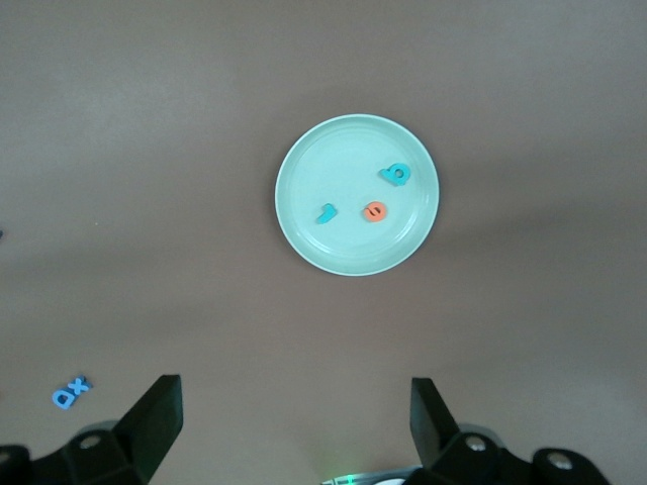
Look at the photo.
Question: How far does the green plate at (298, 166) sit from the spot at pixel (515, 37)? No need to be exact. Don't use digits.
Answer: Twenty-nine centimetres.

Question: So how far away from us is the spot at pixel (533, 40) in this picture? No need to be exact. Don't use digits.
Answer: Forty-four centimetres.

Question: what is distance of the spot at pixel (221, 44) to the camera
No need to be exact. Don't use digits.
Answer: Forty-four centimetres.

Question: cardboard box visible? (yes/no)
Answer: No.

